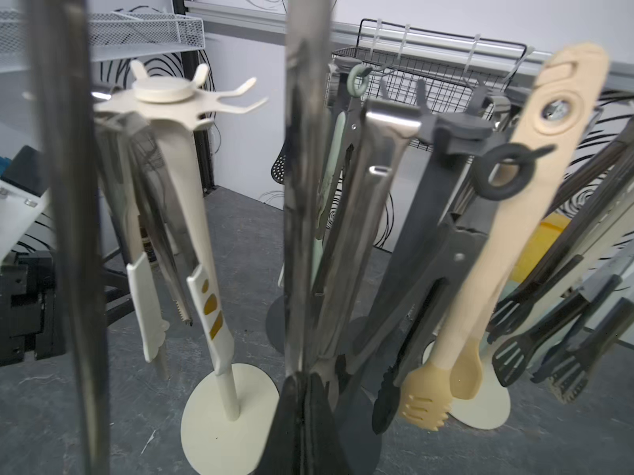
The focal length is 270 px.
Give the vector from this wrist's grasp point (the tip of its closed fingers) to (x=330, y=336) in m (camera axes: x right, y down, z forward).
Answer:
(0.014, 0.013, 0.090)

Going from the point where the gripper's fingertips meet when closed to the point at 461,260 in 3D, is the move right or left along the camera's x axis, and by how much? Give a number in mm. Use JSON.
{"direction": "right", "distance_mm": 78}

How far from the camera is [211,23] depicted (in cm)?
61.6

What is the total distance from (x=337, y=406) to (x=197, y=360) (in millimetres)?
300

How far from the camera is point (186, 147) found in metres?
0.14

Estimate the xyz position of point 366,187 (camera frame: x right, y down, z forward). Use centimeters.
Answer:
(2.5, -2.4, 13.6)

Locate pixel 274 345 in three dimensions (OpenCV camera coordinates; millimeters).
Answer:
(-76, 178, 466)

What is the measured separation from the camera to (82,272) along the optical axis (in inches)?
3.13

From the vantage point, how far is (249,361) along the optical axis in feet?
1.46

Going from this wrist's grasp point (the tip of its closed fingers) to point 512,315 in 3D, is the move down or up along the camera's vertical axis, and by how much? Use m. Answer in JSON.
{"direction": "down", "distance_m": 0.028}

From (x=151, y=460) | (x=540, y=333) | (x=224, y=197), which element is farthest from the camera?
(x=224, y=197)

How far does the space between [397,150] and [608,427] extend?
63.0 cm

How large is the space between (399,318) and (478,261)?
0.06 metres

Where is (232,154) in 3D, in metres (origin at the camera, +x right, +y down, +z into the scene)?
(-0.259, -0.233, 0.787)

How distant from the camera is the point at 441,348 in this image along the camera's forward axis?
192mm

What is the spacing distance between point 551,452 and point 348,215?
0.52m

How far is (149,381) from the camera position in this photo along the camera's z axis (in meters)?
0.40

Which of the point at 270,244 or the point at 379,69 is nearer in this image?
the point at 379,69

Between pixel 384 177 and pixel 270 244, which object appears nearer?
pixel 384 177

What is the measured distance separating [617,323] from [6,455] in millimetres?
708

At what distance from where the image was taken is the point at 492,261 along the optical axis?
14.9cm

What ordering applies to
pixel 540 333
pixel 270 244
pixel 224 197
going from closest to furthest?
pixel 540 333
pixel 270 244
pixel 224 197

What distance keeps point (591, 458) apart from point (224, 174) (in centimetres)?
95.2

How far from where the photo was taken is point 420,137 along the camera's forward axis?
5.07 inches

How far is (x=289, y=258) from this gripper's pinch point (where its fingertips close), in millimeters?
44

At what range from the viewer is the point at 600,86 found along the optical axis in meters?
0.11
